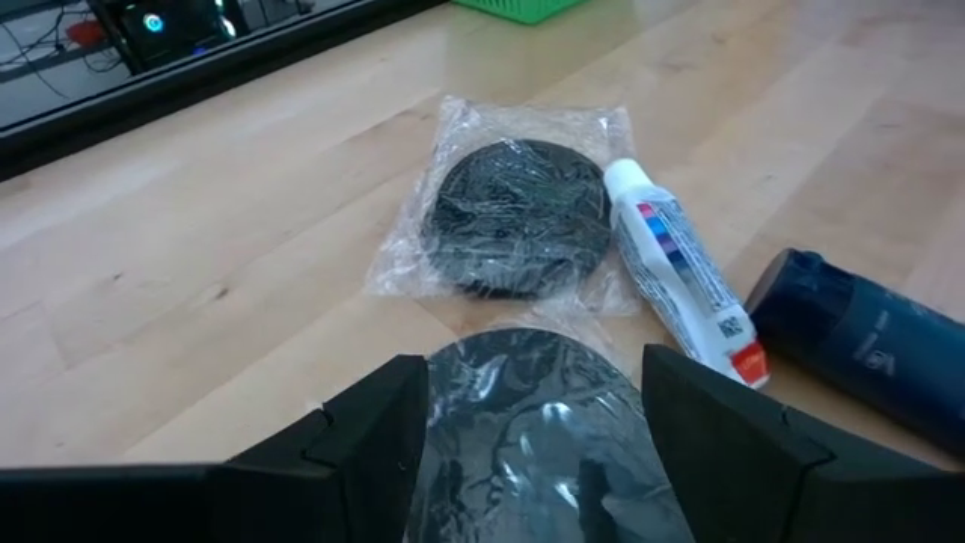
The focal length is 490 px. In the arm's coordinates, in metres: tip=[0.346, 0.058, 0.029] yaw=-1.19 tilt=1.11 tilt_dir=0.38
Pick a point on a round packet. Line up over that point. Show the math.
Round packet: at (519, 408)
Spot straight below the gripper: (527, 417)
Error right in the picture ≈ -0.002 m
Error up in the picture ≈ 0.003 m
Picture right, in the arm's axes = (cos(yaw), sin(yaw)) = (cos(-1.19), sin(-1.19)) = (0.372, -0.928)
Picture up, in the arm's axes = (-sin(yaw), cos(yaw)) = (0.928, 0.372)
Move = error right × picture right + error up × picture up = -0.002 × (0.372, -0.928) + 0.003 × (0.928, 0.372) = (0.002, 0.003) m
New position = tip + move = (0.346, 0.058) + (0.002, 0.003) = (0.348, 0.061) m
Length of the move = √(0.002² + 0.003²) = 0.004 m
Already lined up (within 0.02 m)? 0.004 < 0.02, so yes
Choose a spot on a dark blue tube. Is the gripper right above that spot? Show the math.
Dark blue tube: at (860, 340)
Spot straight below the gripper: (527, 417)
Error right in the picture ≈ 0.086 m
Error up in the picture ≈ 0.013 m
Picture right, in the arm's axes = (cos(yaw), sin(yaw)) = (cos(-1.19), sin(-1.19)) = (0.372, -0.928)
Picture up, in the arm's axes = (-sin(yaw), cos(yaw)) = (0.928, 0.372)
Move = error right × picture right + error up × picture up = 0.086 × (0.372, -0.928) + 0.013 × (0.928, 0.372) = (0.044, -0.075) m
New position = tip + move = (0.346, 0.058) + (0.044, -0.075) = (0.390, -0.017) m
Length of the move = √(0.044² + (-0.075)²) = 0.087 m
Lined up (within 0.02 m)? 0.087 ≥ 0.02, so no
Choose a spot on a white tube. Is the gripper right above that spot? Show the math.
White tube: at (680, 264)
Spot straight below the gripper: (527, 417)
Error right in the picture ≈ 0.048 m
Error up in the picture ≈ 0.042 m
Picture right, in the arm's axes = (cos(yaw), sin(yaw)) = (cos(-1.19), sin(-1.19)) = (0.372, -0.928)
Picture up, in the arm's axes = (-sin(yaw), cos(yaw)) = (0.928, 0.372)
Move = error right × picture right + error up × picture up = 0.048 × (0.372, -0.928) + 0.042 × (0.928, 0.372) = (0.057, -0.029) m
New position = tip + move = (0.346, 0.058) + (0.057, -0.029) = (0.403, 0.029) m
Length of the move = √(0.057² + (-0.029)²) = 0.064 m
Lined up (within 0.02 m)? 0.064 ≥ 0.02, so no
